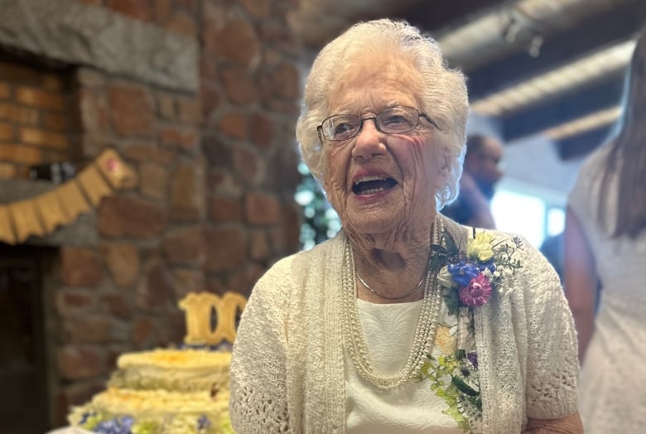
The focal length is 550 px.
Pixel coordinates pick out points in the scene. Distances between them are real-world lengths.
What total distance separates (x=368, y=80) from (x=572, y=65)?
3.61m

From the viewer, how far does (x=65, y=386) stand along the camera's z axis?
85.6 inches

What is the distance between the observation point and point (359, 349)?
0.87 m

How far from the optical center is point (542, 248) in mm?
1771

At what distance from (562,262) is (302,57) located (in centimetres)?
237

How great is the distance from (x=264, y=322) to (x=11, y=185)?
1.57 meters

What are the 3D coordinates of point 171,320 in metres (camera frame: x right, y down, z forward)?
(-0.69, 0.48, 2.52)

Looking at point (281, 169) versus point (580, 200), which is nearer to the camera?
point (580, 200)

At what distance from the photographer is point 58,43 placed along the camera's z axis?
2145mm

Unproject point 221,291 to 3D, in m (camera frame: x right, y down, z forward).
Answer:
(-0.51, 0.37, 2.74)

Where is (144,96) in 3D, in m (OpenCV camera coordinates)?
(-0.80, -0.54, 2.45)

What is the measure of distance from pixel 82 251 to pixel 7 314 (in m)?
0.36

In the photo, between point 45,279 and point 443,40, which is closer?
point 45,279

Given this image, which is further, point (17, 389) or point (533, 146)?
point (533, 146)

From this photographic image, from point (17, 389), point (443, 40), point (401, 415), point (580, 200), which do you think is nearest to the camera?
point (401, 415)

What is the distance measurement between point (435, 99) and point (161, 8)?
6.73ft

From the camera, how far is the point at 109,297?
2.30 metres

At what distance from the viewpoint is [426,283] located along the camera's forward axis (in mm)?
911

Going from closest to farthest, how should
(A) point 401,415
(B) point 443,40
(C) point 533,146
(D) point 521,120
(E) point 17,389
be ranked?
(A) point 401,415
(E) point 17,389
(B) point 443,40
(D) point 521,120
(C) point 533,146

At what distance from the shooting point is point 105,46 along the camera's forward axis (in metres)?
2.28

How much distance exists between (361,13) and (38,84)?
202cm

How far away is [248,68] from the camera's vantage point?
293 cm

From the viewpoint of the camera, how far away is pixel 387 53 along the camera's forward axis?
87cm
